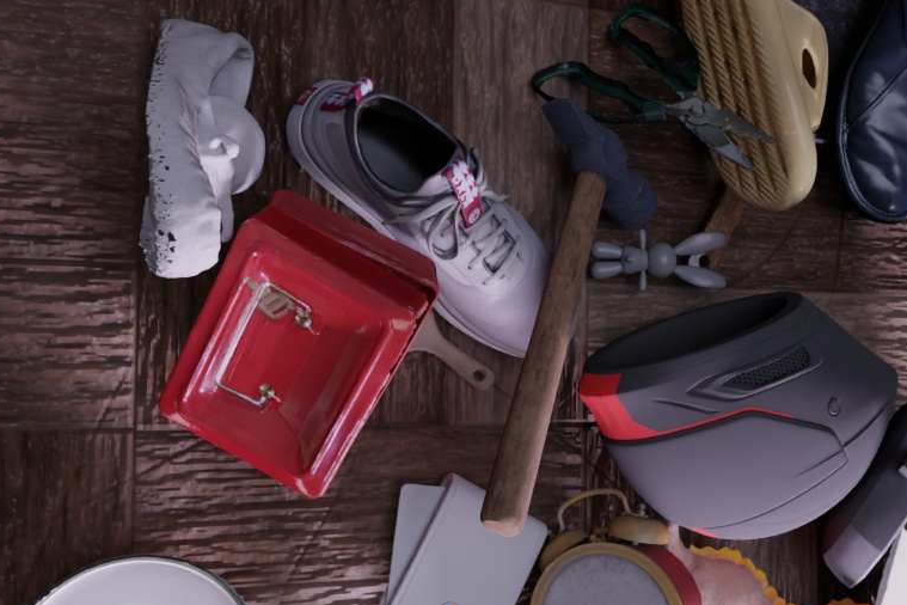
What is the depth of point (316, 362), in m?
0.658
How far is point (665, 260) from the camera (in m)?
0.859
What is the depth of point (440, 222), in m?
0.719
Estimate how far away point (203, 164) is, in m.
0.625
